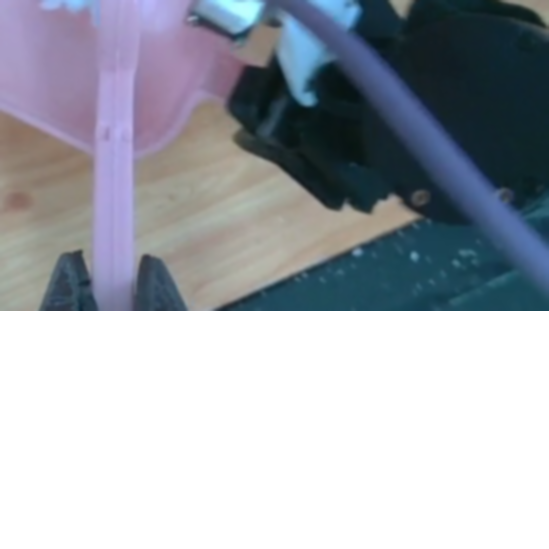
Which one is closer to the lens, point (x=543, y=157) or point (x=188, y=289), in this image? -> point (x=543, y=157)
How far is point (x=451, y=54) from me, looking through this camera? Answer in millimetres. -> 203
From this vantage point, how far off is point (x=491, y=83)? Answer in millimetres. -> 195
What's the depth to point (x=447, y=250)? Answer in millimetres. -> 536
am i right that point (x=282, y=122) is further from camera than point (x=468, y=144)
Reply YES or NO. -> YES.
